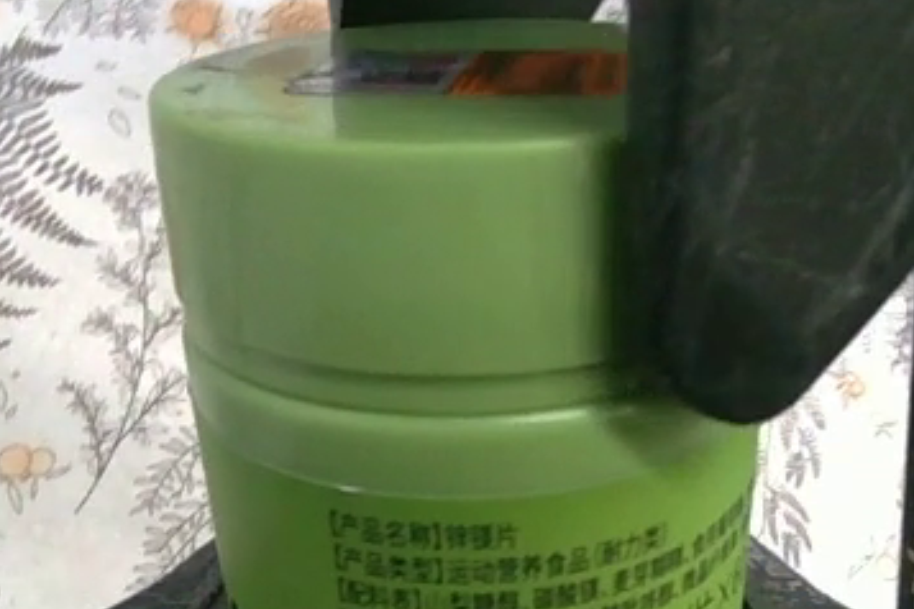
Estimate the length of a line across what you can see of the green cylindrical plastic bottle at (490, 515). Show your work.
True size ≈ 4.7 cm
Edge pixels: (220, 557), (752, 475)
Size in the image = sqrt((752 - 220)^2 + (557 - 475)^2) = 538 px
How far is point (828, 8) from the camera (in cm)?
6.4
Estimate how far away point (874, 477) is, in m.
0.360
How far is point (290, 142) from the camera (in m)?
0.075
